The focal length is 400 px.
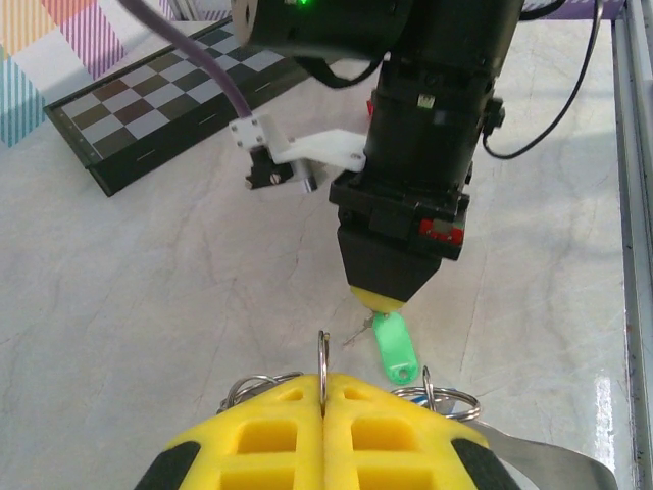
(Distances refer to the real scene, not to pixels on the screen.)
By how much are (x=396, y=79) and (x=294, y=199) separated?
21.6 cm

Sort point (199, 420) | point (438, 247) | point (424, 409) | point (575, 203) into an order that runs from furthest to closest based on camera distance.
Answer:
point (575, 203)
point (199, 420)
point (438, 247)
point (424, 409)

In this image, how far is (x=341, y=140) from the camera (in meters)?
0.215

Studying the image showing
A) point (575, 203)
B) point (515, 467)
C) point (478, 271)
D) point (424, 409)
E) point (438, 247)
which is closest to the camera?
point (424, 409)

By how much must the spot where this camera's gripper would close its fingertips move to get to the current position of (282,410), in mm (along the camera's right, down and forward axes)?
(-8, -5, -19)

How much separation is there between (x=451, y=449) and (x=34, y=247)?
461mm

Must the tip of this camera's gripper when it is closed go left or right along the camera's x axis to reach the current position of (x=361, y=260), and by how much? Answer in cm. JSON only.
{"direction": "right", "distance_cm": 2.1}

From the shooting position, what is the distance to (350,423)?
7.0 cm

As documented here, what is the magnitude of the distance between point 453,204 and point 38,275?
0.383 metres

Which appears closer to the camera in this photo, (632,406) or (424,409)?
(424,409)

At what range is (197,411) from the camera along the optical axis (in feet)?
0.881

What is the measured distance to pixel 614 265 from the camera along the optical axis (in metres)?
0.284

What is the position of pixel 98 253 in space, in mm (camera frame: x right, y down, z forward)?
(-212, 7, 380)

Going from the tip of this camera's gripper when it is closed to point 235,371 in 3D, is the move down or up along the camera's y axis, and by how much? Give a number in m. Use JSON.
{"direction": "down", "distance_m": 0.053}

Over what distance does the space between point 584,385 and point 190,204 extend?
35.5cm

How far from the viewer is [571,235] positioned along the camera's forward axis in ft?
1.005

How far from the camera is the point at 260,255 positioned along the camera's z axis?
1.133 ft

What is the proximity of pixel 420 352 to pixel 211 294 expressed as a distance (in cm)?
17.0

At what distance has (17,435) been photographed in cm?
27.9

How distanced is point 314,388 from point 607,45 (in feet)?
1.849

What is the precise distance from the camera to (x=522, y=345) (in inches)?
10.23

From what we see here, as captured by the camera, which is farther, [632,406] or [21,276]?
[21,276]

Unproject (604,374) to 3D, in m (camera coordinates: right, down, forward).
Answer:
(0.173, 0.078, 0.241)

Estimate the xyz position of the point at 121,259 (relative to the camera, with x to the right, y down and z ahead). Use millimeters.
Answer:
(-184, 12, 370)

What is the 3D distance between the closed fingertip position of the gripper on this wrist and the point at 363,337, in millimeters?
194

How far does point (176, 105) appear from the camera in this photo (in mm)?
451

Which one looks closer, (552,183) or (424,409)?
(424,409)
